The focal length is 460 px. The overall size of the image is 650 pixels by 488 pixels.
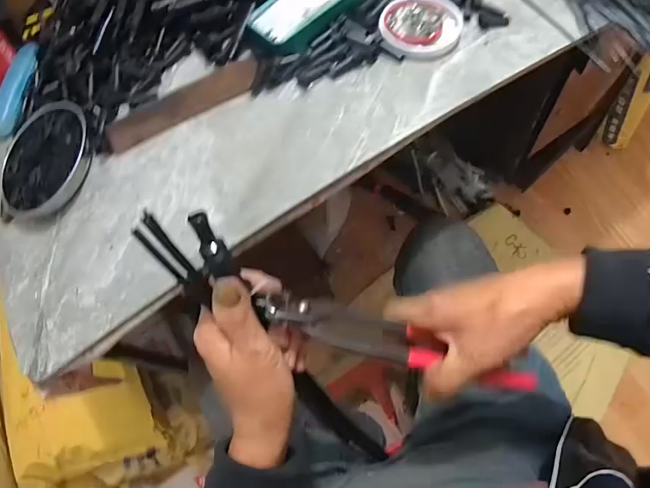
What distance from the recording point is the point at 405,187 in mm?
1303

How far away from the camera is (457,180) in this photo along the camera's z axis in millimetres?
1198

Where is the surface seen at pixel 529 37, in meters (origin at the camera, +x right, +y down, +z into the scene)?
(0.225, -0.236, 0.451)

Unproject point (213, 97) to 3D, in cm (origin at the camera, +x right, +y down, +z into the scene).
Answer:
(-12.4, -15.3, 46.9)

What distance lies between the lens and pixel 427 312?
304mm

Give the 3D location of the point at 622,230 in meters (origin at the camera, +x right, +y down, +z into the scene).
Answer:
(0.847, -0.030, 1.132)

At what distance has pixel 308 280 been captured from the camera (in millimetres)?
1185

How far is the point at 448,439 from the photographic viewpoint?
0.48 metres

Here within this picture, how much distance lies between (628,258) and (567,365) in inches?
37.54

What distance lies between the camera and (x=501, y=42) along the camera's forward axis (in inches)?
17.90

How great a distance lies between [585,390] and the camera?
1009mm

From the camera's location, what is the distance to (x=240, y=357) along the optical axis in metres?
0.29

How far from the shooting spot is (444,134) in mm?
1157

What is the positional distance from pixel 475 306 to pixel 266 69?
331 millimetres

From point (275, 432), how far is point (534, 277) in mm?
202
